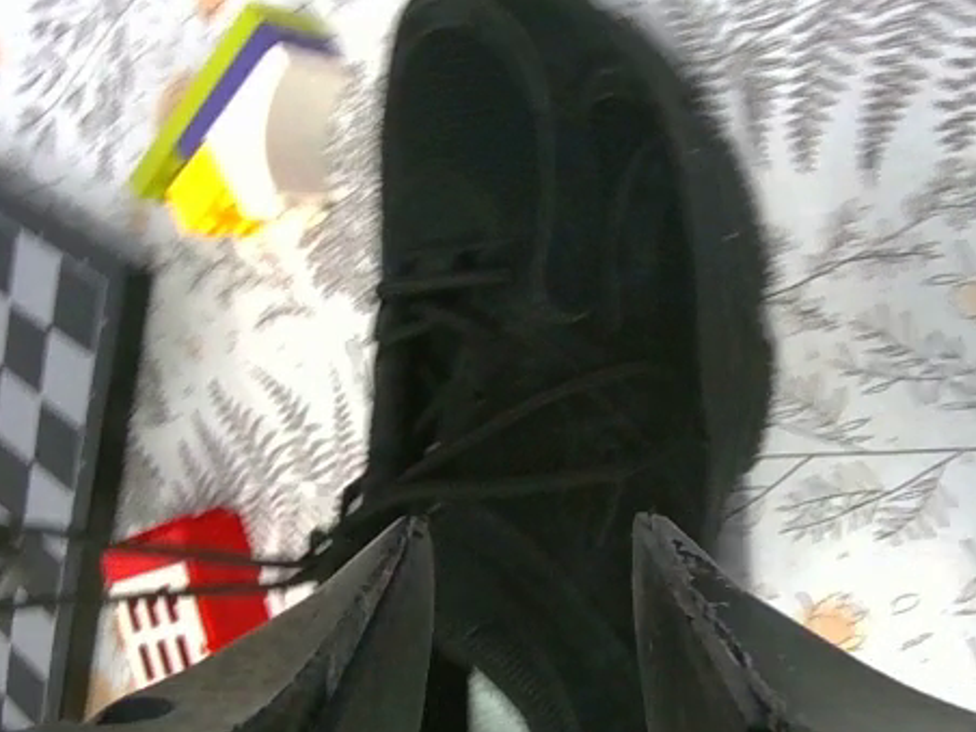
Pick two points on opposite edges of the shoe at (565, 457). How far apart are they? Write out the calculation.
True size: about 9.4 cm
Edges: (372, 434), (734, 478)
Apparent size = sqrt((734 - 372)^2 + (478 - 434)^2) = 365 px
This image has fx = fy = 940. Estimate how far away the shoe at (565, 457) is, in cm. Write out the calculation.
Distance = focal length * true size / apparent size = 940 * 9.4 / 365 = 24.2 cm
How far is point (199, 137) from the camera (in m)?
0.345
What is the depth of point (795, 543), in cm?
27.3
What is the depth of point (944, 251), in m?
0.241
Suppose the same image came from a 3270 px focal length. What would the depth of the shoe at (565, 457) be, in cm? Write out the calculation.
Distance = focal length * true size / apparent size = 3270 * 9.4 / 365 = 84.2 cm
